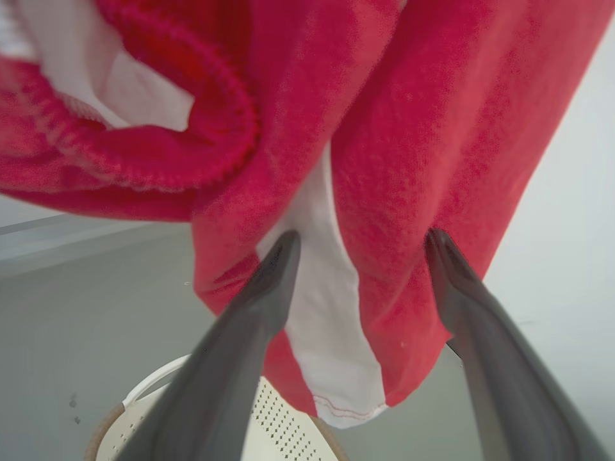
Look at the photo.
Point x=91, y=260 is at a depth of 25.5 inches.
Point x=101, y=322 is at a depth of 20.8 inches.
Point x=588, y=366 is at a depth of 20.9 inches.
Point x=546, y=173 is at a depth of 21.5 inches.
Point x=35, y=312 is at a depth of 20.9 inches.
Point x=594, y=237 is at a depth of 19.5 inches.
